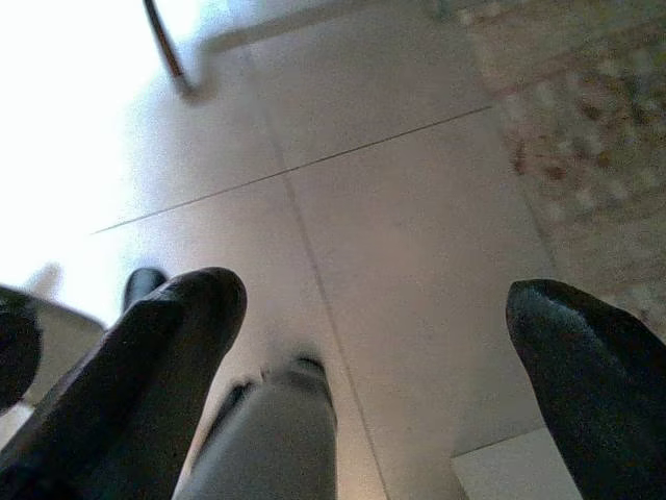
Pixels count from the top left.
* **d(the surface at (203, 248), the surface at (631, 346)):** 62.9cm.
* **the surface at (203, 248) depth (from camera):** 64.6cm.
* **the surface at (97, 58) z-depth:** 65.9cm.
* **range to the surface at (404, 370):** 64.8cm.
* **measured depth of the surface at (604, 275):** 66.4cm.
